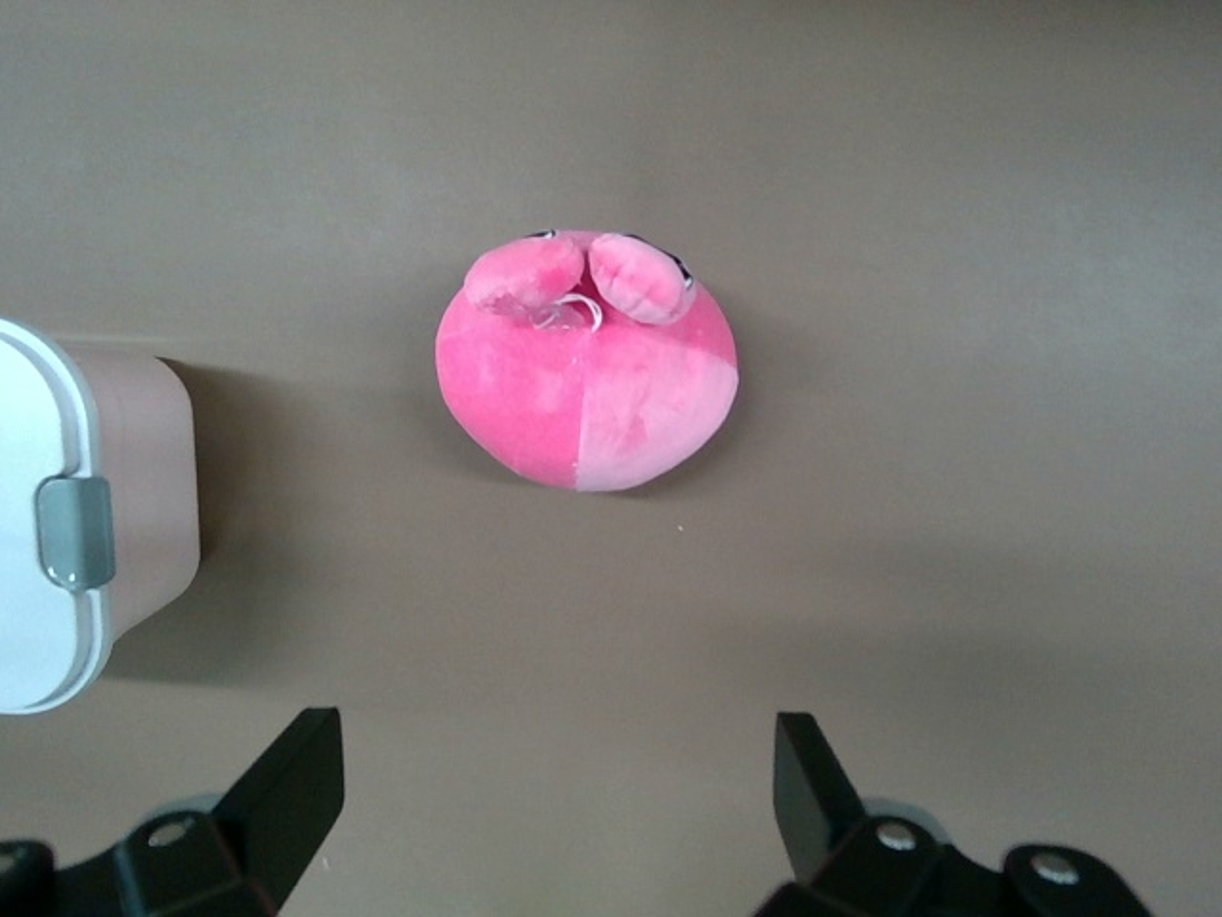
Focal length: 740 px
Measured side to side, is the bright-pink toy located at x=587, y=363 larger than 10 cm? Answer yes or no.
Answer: Yes.
